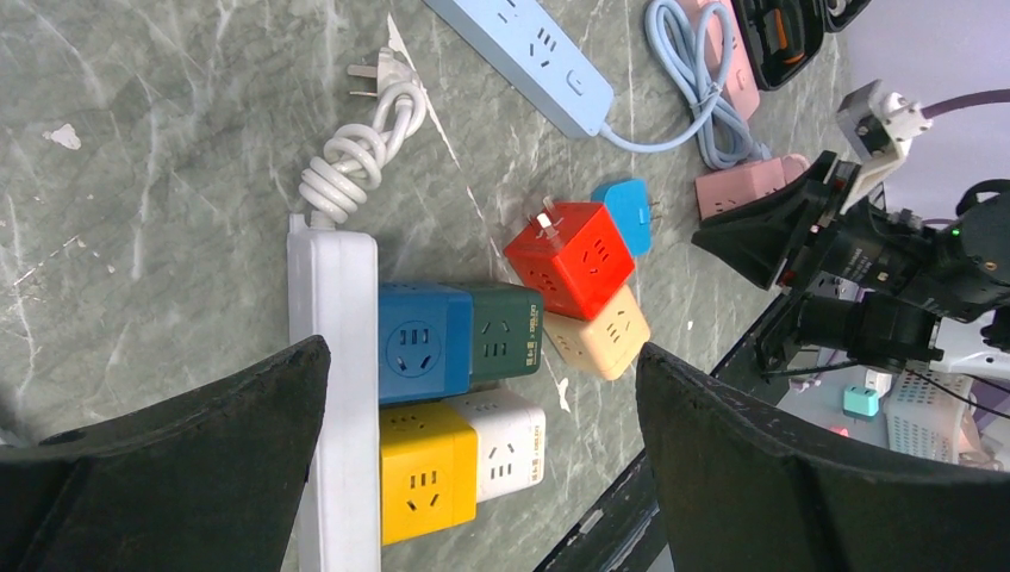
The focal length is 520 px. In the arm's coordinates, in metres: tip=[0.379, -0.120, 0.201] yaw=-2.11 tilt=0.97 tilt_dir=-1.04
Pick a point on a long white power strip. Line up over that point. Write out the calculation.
Long white power strip: pixel (331, 255)
Going straight down, the gripper lands at: (356, 309)
Gap right in the image ≈ -0.011 m
Gap up in the image ≈ 0.025 m
Image right, in the arm's axes = (cos(yaw), sin(yaw)) = (cos(-2.11), sin(-2.11)) = (-0.513, -0.858)
Image up, in the arm's axes = (-sin(yaw), cos(yaw)) = (0.858, -0.513)
Move = gap right × image right + gap up × image up = -0.011 × (-0.513, -0.858) + 0.025 × (0.858, -0.513) = (0.027, -0.003) m
Goal = tip + move = (0.379, -0.120) + (0.027, -0.003) = (0.406, -0.123) m
Distance to move = √(0.027² + (-0.003)²) = 0.027 m
Lined up to begin with (within 0.02 m)? 0.027 ≥ 0.02, so no
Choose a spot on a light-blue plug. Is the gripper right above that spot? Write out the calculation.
Light-blue plug: pixel (622, 196)
Going straight down, the gripper lands at: (356, 309)
Gap right in the image ≈ 0.246 m
Gap up in the image ≈ 0.072 m
Image right, in the arm's axes = (cos(yaw), sin(yaw)) = (cos(-2.11), sin(-2.11)) = (-0.513, -0.858)
Image up, in the arm's axes = (-sin(yaw), cos(yaw)) = (0.858, -0.513)
Move = gap right × image right + gap up × image up = 0.246 × (-0.513, -0.858) + 0.072 × (0.858, -0.513) = (-0.064, -0.248) m
Goal = tip + move = (0.379, -0.120) + (-0.064, -0.248) = (0.315, -0.368) m
Distance to move = √((-0.064)² + (-0.248)²) = 0.256 m
Lined up (within 0.02 m)? 0.256 ≥ 0.02, so no
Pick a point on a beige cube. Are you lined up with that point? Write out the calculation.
Beige cube: pixel (598, 344)
Going straight down, the gripper lands at: (356, 309)
Gap right in the image ≈ 0.187 m
Gap up in the image ≈ -0.040 m
Image right, in the arm's axes = (cos(yaw), sin(yaw)) = (cos(-2.11), sin(-2.11)) = (-0.513, -0.858)
Image up, in the arm's axes = (-sin(yaw), cos(yaw)) = (0.858, -0.513)
Move = gap right × image right + gap up × image up = 0.187 × (-0.513, -0.858) + (-0.040) × (0.858, -0.513) = (-0.130, -0.140) m
Goal = tip + move = (0.379, -0.120) + (-0.130, -0.140) = (0.249, -0.260) m
Distance to move = √((-0.130)² + (-0.140)²) = 0.191 m
Lined up (within 0.02 m)? 0.191 ≥ 0.02, so no
